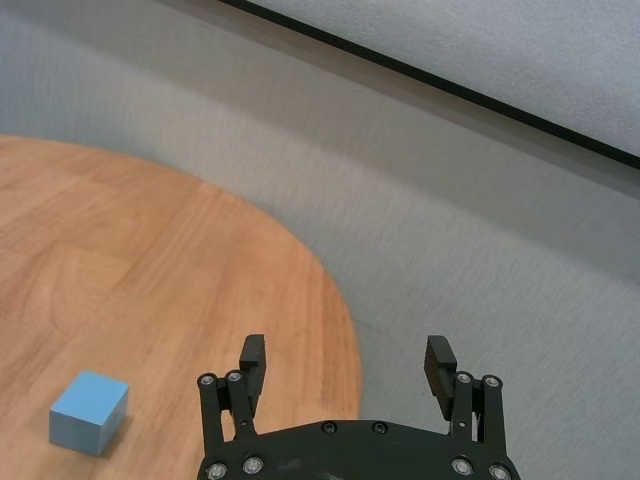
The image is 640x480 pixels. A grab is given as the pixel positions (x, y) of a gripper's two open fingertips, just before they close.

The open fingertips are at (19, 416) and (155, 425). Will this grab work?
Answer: Yes

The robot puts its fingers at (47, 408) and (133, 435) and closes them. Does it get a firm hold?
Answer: Yes

